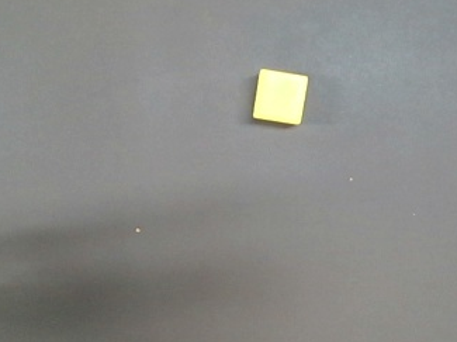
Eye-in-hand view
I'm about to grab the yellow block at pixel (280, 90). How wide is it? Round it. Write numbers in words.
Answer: five centimetres
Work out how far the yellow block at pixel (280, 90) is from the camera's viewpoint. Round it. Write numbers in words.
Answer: fifty-four centimetres
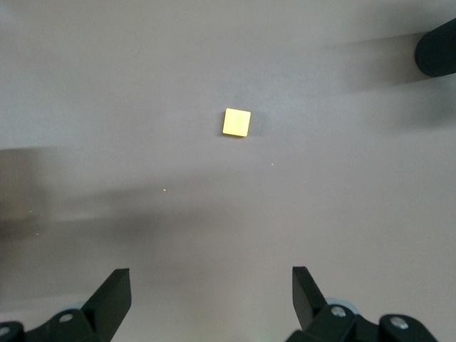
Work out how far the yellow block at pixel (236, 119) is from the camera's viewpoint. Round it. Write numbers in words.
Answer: fifty-four centimetres
